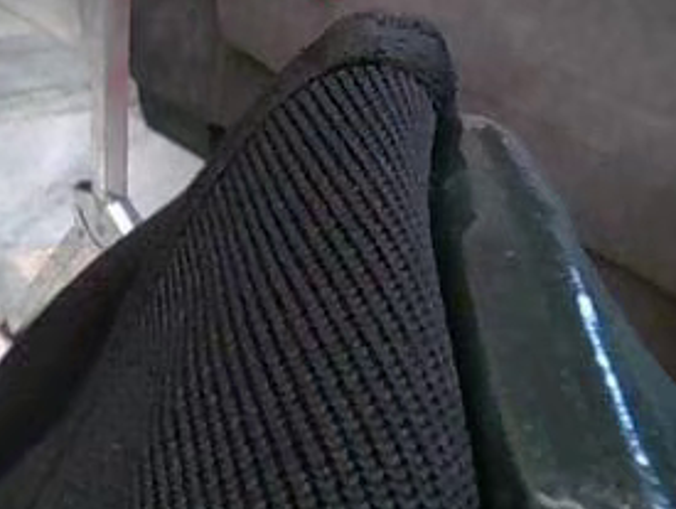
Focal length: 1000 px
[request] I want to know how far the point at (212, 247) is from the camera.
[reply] 7.0 centimetres
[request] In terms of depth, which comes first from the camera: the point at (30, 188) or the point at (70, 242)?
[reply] the point at (70, 242)
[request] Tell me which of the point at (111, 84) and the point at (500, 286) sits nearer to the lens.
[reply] the point at (500, 286)
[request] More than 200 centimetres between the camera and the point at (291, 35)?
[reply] no
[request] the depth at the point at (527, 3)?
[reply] 93.1 centimetres
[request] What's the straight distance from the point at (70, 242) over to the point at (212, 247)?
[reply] 98.7 centimetres
